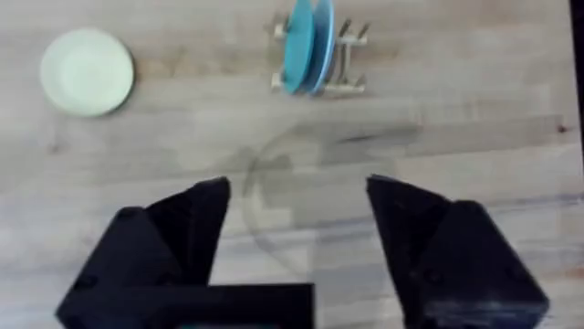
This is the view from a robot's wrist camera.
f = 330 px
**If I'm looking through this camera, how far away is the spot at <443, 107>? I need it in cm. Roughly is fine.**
Roughly 48 cm.

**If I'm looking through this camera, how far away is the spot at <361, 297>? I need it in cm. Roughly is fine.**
Roughly 47 cm.

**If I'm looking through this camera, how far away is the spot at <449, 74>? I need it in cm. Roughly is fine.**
Roughly 48 cm.

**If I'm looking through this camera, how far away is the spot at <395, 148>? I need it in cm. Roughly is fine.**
Roughly 48 cm.

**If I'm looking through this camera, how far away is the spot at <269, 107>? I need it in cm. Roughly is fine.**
Roughly 46 cm.

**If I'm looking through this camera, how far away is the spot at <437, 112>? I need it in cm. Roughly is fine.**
Roughly 48 cm.

